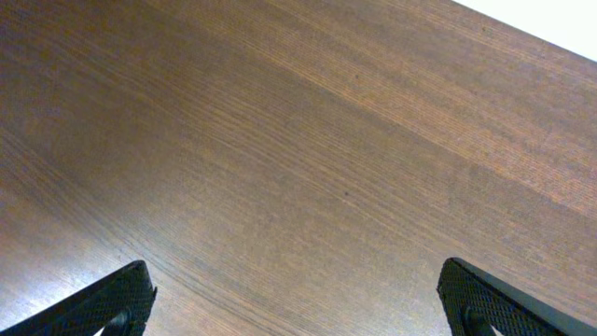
In this photo, of pixel (457, 298) and pixel (488, 233), the one closer to the camera is pixel (457, 298).
A string stretched from pixel (580, 290) to pixel (321, 155) would measure 29.7 cm.
distance from pixel (548, 47) to pixel (567, 294) is roughly 25.8 cm
The distance between the lens and pixel (321, 155) is 33.6 cm.
